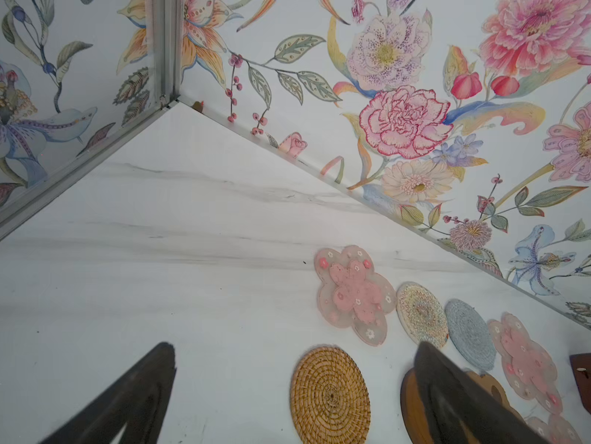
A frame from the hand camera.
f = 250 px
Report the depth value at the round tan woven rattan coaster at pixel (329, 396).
about 0.304m
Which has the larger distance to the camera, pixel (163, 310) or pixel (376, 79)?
pixel (376, 79)
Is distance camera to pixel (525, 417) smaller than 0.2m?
no
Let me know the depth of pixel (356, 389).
about 0.321m
